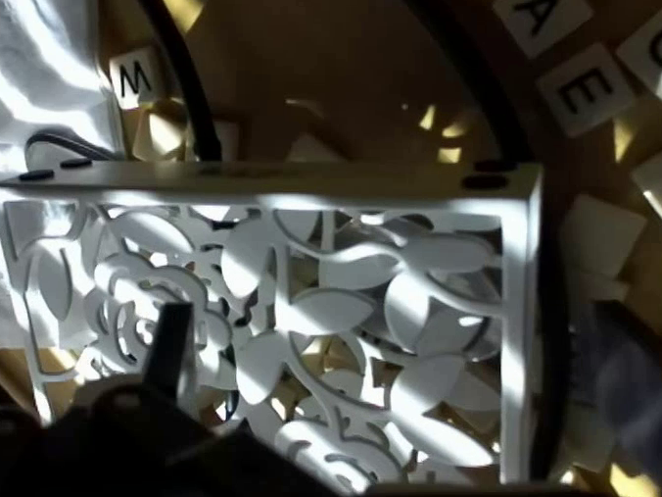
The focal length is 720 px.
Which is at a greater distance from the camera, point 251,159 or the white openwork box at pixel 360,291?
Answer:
Point 251,159.
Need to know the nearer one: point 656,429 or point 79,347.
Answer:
Point 656,429.
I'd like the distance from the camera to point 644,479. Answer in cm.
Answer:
22.1 cm.
